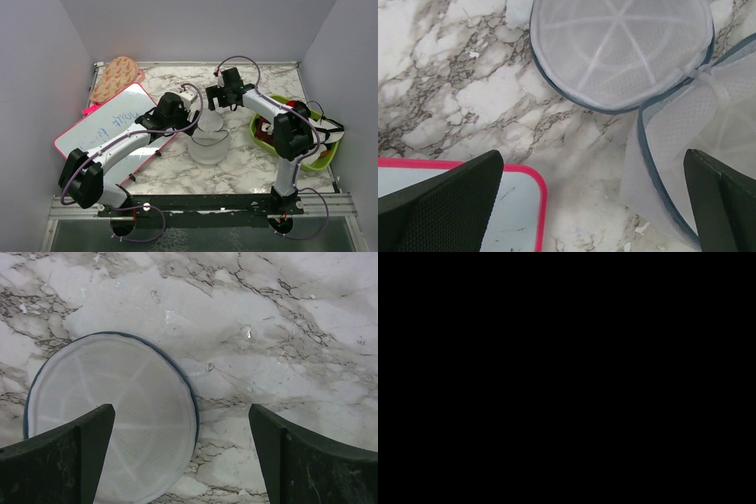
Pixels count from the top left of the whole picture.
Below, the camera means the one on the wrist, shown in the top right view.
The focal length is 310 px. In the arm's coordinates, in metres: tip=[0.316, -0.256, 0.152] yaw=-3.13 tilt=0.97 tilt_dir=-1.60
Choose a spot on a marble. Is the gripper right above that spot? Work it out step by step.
Marble: pixel (495, 96)
Going straight down, the gripper lands at: (588, 150)
Gap right in the picture ≈ -0.085 m
Gap up in the picture ≈ 0.050 m
Picture right, in the arm's axes = (cos(yaw), sin(yaw)) = (cos(-3.13), sin(-3.13)) = (-1.000, -0.012)
Picture up, in the arm's axes = (-sin(yaw), cos(yaw)) = (0.012, -1.000)
Move = gap right × picture right + gap up × picture up = -0.085 × (-1.000, -0.012) + 0.050 × (0.012, -1.000) = (0.086, -0.049) m
New position = tip + move = (0.316, -0.256) + (0.086, -0.049) = (0.402, -0.305) m
Length of the move = √(0.086² + (-0.049)²) = 0.099 m
Lined up (within 0.02 m)? 0.099 ≥ 0.02, so no
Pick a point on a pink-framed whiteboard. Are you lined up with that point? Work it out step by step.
Pink-framed whiteboard: pixel (517, 227)
Going straight down, the gripper lands at: (588, 150)
Gap right in the picture ≈ -0.057 m
Gap up in the picture ≈ -0.058 m
Picture right, in the arm's axes = (cos(yaw), sin(yaw)) = (cos(-3.13), sin(-3.13)) = (-1.000, -0.012)
Picture up, in the arm's axes = (-sin(yaw), cos(yaw)) = (0.012, -1.000)
Move = gap right × picture right + gap up × picture up = -0.057 × (-1.000, -0.012) + (-0.058) × (0.012, -1.000) = (0.056, 0.059) m
New position = tip + move = (0.316, -0.256) + (0.056, 0.059) = (0.372, -0.197) m
Length of the move = √(0.056² + 0.059²) = 0.081 m
Lined up (within 0.02 m)? 0.081 ≥ 0.02, so no
